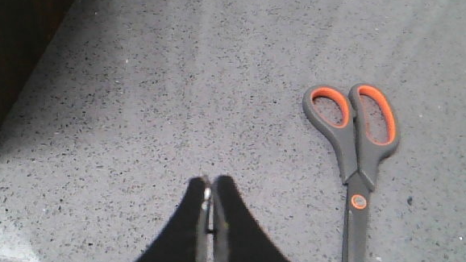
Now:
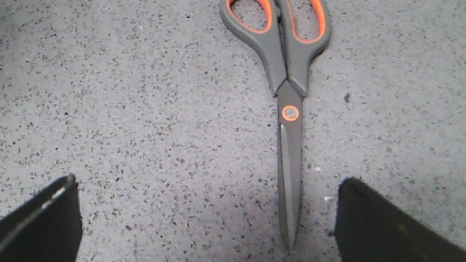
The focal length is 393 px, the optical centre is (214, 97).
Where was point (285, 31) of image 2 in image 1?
[358, 130]
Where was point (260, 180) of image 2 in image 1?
[324, 256]
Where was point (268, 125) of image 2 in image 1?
[336, 208]
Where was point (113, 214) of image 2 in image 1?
hidden
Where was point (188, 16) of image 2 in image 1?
[275, 101]
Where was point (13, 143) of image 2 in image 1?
[120, 173]
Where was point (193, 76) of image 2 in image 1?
[274, 152]
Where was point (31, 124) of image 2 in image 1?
[136, 161]
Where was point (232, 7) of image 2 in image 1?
[313, 102]
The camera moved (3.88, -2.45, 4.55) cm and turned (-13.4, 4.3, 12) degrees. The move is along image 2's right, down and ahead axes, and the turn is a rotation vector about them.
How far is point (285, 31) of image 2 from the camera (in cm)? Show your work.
Same point in image 1: (358, 130)
Lens distortion: small
With the camera's turn undone = (358, 130) rotated by (13.4, -4.3, -12) degrees = (322, 11)
Parallax in x = 322 - 285 = 37 px
Pixels from centre = 322 - 214 = 108 px
Depth = (focal length · move right - pixels from centre · move ahead) / parallax = (393 · 3.88 - 108 · 4.55) / 37 = (1524.84 - 491.4) / 37 = 1033.44 / 37 = 27.9 cm
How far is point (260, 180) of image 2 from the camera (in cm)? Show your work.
Same point in image 1: (324, 256)
Lens distortion: small
With the camera's turn undone = (324, 256) rotated by (13.4, -4.3, -12) degrees = (307, 134)
Parallax in x = 307 - 260 = 47 px
Pixels from centre = 307 - 214 = 93 px
Depth = (focal length · move right - pixels from centre · move ahead) / parallax = (393 · 3.88 - 93 · 4.55) / 47 = (1524.84 - 423.15) / 47 = 1101.69 / 47 = 23.4 cm
